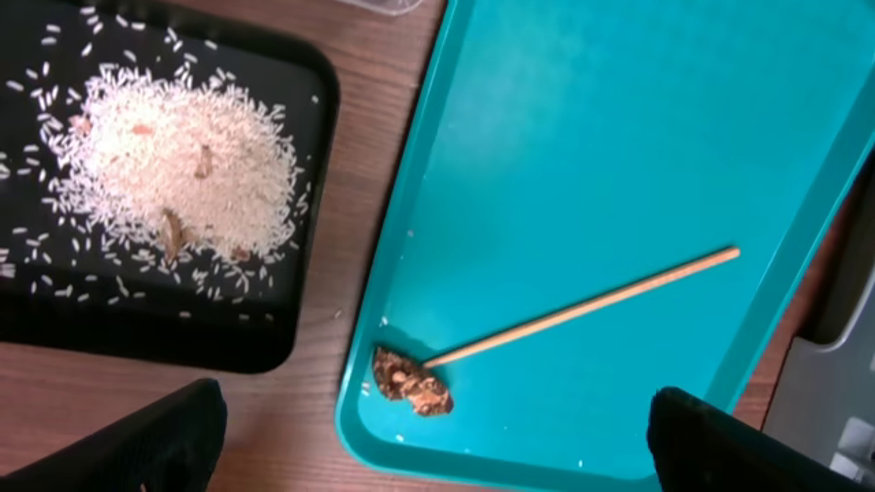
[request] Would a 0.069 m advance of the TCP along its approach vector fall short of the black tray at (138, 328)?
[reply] Yes
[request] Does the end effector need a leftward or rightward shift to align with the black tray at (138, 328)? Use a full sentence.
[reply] To grasp the black tray at (138, 328), the jaws have to slide left.
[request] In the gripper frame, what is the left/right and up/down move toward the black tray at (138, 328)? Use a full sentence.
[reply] To center the black tray at (138, 328) on the tool axis, the gripper moves 0.186 m to the left and 0.093 m down.
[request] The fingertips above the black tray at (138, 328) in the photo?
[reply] No.
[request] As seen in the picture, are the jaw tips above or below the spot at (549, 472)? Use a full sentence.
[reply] In the picture, the jaw tips are above the spot at (549, 472).
